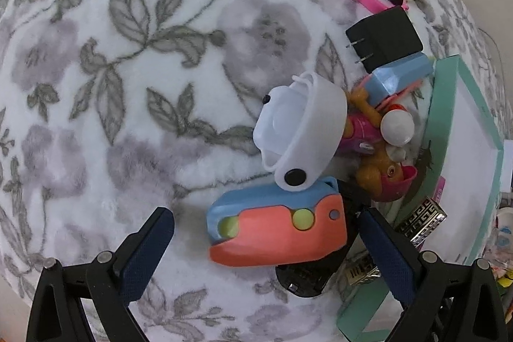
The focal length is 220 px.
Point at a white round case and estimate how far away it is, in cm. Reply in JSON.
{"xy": [303, 132], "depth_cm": 8.9}
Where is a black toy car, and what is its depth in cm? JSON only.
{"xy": [308, 278], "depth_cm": 10.9}
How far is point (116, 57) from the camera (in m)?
0.104
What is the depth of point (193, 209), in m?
0.119
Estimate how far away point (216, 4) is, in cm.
11.9
